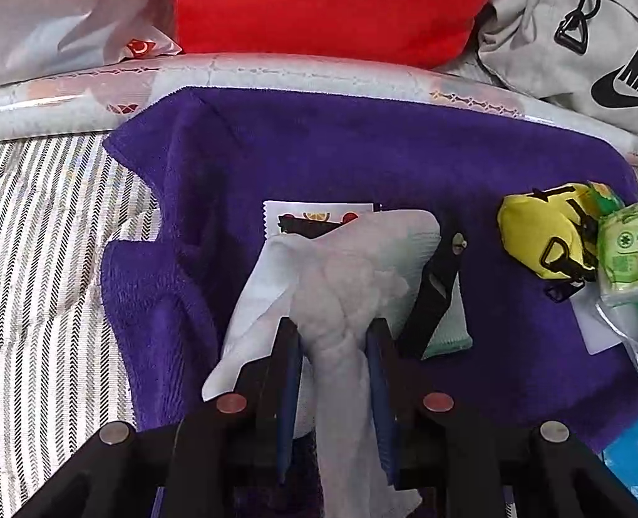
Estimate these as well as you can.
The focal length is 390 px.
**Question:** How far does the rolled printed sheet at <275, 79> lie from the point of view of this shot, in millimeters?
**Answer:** approximately 194 mm

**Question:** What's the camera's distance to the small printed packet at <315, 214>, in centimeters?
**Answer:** approximately 19.6 cm

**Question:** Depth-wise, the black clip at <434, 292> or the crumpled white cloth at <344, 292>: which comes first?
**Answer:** the crumpled white cloth

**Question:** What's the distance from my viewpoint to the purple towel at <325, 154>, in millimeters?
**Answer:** approximately 207 mm

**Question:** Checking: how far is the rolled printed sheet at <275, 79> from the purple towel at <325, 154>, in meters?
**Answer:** approximately 0.051 m

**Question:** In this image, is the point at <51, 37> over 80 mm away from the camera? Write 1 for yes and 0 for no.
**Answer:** 1

